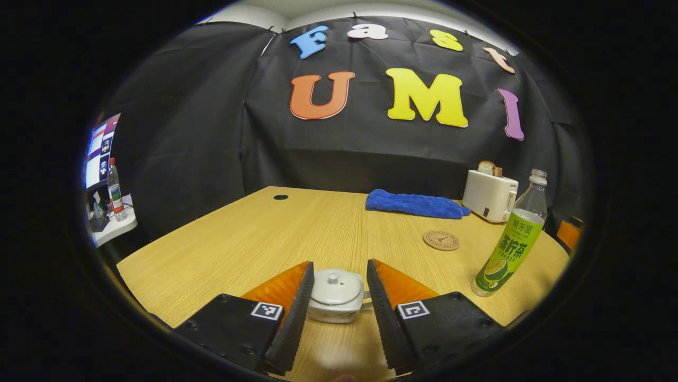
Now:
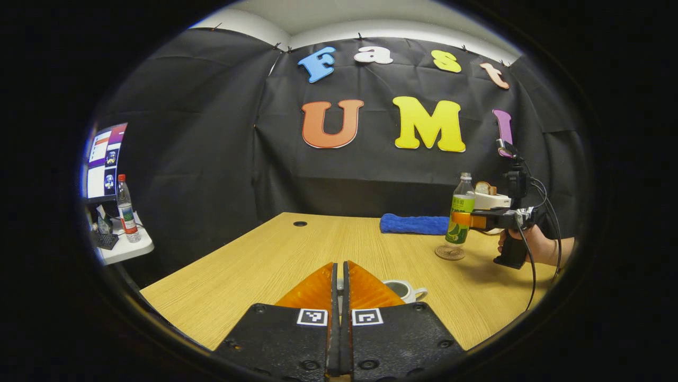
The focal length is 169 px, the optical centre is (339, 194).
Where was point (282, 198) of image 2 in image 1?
[269, 171]
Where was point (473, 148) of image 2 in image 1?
[476, 124]
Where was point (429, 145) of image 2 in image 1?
[426, 117]
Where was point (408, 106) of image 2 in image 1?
[403, 78]
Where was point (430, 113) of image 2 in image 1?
[428, 85]
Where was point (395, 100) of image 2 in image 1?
[389, 71]
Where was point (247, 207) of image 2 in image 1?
[236, 183]
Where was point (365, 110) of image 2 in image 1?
[356, 81]
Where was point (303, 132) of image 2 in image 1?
[290, 105]
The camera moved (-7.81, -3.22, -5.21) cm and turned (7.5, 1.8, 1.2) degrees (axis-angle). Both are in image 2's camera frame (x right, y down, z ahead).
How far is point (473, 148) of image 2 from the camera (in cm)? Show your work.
In image 1: (476, 124)
Lens distortion: too large to triangulate
Depth ≈ 58.1 cm
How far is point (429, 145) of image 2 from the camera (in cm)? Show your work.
In image 1: (426, 117)
Lens distortion: too large to triangulate
Depth ≈ 64.5 cm
